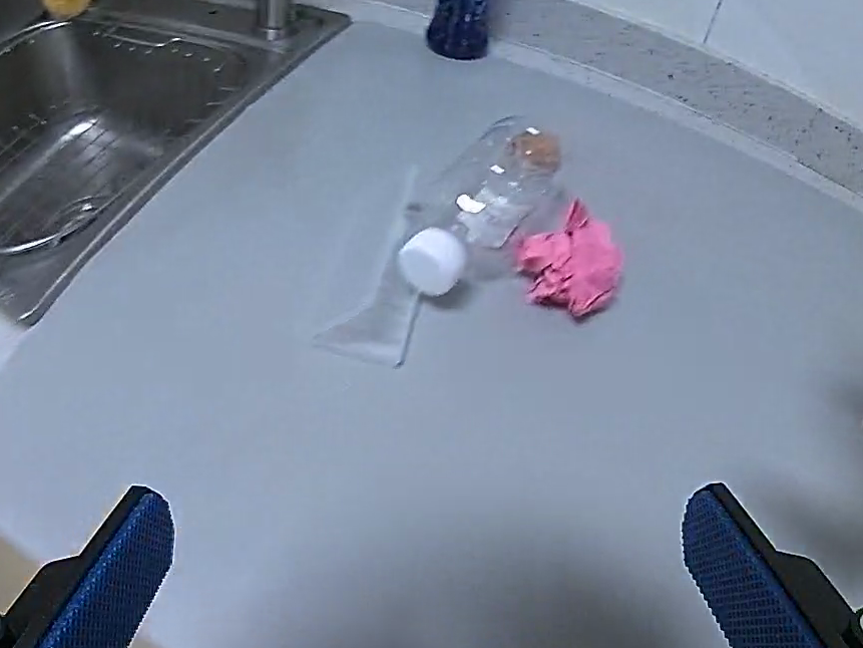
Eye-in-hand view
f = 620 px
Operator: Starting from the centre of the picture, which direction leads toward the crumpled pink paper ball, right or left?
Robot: right
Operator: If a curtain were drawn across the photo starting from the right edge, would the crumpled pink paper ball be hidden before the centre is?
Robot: yes
